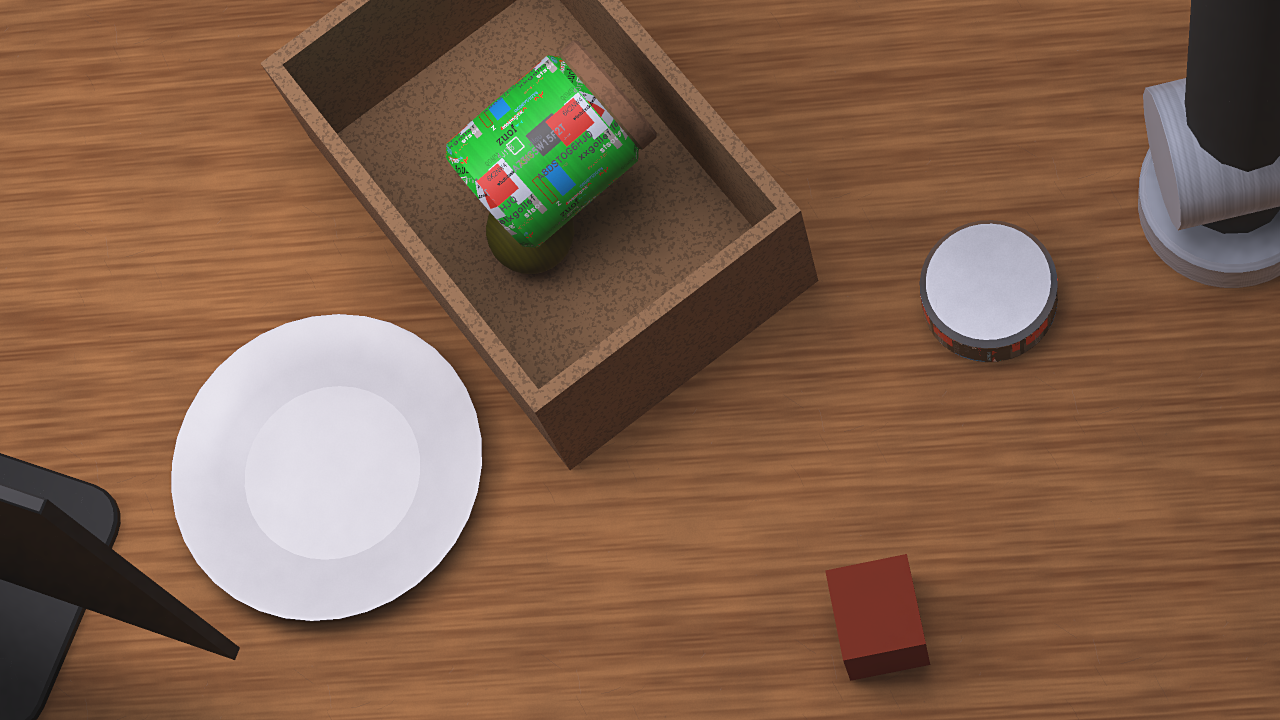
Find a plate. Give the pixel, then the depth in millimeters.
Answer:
(326,467), 1712 millimeters

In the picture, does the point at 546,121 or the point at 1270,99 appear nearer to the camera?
the point at 1270,99

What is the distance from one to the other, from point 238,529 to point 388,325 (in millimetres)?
162

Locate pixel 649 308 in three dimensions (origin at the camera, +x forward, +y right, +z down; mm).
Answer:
(1590, 6, -31)

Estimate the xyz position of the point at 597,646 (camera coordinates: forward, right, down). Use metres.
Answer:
(1.651, -0.026, 0.177)

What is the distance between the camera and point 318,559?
1693 millimetres

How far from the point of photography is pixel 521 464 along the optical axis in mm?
1697

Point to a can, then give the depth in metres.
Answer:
(989, 291), 1.651 metres

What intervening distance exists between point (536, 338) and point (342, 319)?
0.415 feet

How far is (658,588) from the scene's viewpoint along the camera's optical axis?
5.438ft

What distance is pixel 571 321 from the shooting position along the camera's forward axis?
172.1 cm

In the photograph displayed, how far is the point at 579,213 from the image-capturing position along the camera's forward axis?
174.5 centimetres

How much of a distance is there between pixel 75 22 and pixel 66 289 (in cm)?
19.9

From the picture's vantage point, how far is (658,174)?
1745 mm

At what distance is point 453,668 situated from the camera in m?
1.660

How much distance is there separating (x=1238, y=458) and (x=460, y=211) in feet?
1.722

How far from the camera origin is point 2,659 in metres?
1.696

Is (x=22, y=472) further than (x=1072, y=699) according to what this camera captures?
Yes
